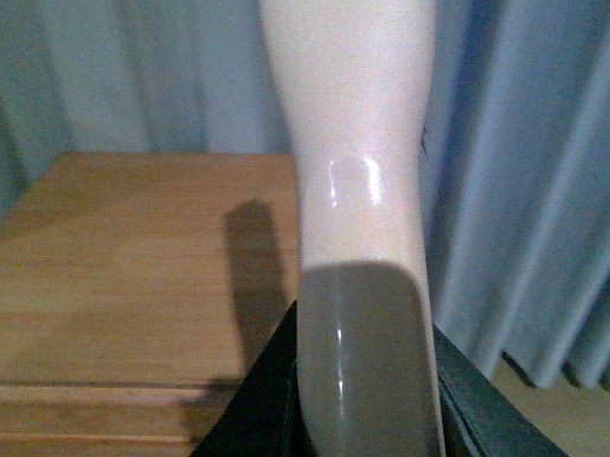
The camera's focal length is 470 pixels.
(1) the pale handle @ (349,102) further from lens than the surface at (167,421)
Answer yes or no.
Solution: no
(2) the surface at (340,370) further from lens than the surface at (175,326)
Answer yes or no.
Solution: no
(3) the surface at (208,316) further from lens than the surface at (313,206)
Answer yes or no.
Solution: yes
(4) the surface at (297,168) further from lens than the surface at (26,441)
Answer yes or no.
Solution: no
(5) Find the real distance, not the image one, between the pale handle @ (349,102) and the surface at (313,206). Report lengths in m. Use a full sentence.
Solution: The pale handle @ (349,102) and the surface at (313,206) sit about 0.020 m from each other.
